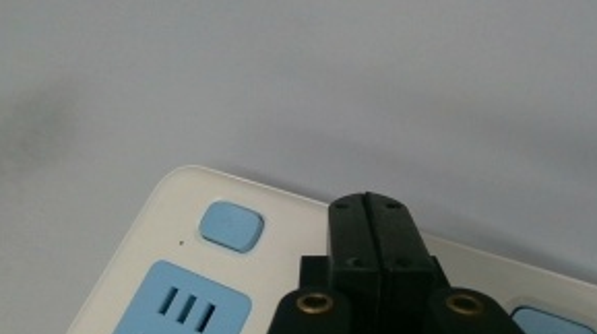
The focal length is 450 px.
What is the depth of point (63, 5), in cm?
25.0
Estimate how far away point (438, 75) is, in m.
0.170
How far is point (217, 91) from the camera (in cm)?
19.2
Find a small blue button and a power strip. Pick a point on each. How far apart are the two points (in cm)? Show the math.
Small blue button: pixel (232, 225), depth ≈ 12.6 cm
Power strip: pixel (201, 275), depth ≈ 12.2 cm
Difference in the image plane ≈ 1.5 cm
Depth difference = 12.6 − 12.2 = 0.4 cm
Total distance = √(difference in the image plane² + depth difference²) = √(1.5² + 0.4²) = 1.6 cm
